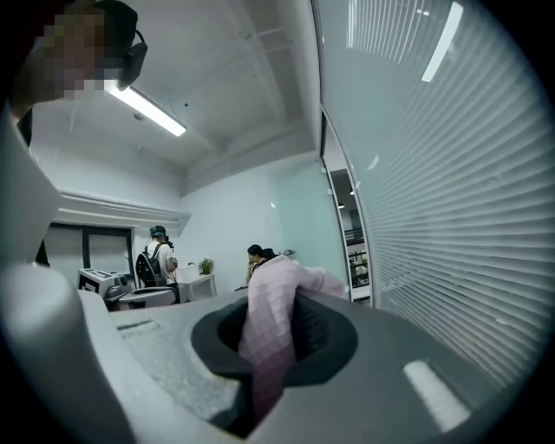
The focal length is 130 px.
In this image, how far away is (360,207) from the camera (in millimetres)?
851

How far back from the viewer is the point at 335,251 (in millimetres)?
1767

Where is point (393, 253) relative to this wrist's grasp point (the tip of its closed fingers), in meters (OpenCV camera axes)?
(0.593, 0.102, 0.428)

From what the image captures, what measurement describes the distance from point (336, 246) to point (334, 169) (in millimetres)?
1256

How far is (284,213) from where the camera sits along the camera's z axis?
6.630ft

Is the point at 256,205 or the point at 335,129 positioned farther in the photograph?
the point at 256,205

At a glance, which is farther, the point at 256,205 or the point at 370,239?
the point at 256,205

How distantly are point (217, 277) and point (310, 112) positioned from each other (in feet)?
10.713

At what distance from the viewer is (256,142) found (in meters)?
2.402

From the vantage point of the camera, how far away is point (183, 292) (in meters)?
2.255

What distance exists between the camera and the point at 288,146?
219.1 cm

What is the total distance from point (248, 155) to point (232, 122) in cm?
77.3

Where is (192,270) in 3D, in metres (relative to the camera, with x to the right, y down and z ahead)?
(-1.562, 0.862, 2.047)

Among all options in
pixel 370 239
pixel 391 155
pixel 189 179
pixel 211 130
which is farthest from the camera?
pixel 189 179

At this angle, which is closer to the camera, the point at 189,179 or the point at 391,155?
the point at 391,155

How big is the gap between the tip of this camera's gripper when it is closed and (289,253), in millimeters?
1830

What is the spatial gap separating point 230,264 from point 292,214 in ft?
4.724

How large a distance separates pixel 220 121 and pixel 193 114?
0.530 meters

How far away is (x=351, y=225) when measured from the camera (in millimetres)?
2150

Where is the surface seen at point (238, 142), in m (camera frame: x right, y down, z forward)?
(-0.880, -1.761, 2.527)

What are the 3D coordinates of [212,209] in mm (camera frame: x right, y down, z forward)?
(-1335, -281, 2463)

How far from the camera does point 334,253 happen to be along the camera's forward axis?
1.767m

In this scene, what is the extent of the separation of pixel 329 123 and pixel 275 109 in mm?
1607

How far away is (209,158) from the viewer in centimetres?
273.0

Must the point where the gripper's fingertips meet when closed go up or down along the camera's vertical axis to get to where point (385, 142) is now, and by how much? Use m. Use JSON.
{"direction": "up", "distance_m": 0.399}

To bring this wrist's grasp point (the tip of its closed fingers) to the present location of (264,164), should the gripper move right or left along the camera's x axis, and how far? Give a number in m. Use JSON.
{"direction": "left", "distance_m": 0.248}

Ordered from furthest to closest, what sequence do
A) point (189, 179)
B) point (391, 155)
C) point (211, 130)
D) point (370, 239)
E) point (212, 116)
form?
point (189, 179)
point (211, 130)
point (212, 116)
point (370, 239)
point (391, 155)
